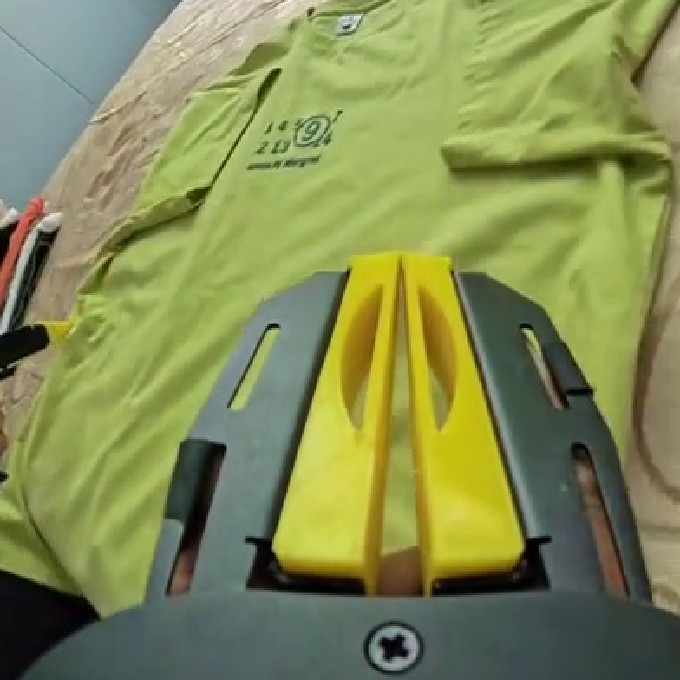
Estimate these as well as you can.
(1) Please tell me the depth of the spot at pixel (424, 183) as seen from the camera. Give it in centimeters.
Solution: 31.4 centimeters.
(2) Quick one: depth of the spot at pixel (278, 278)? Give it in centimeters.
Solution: 36.7 centimeters.
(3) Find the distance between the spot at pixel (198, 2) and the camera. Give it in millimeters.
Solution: 1291 millimeters.
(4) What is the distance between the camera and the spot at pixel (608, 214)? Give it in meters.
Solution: 0.202 meters.
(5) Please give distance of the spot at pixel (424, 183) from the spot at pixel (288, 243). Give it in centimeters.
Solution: 12.2 centimeters.
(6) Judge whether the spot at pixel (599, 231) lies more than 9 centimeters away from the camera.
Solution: Yep.
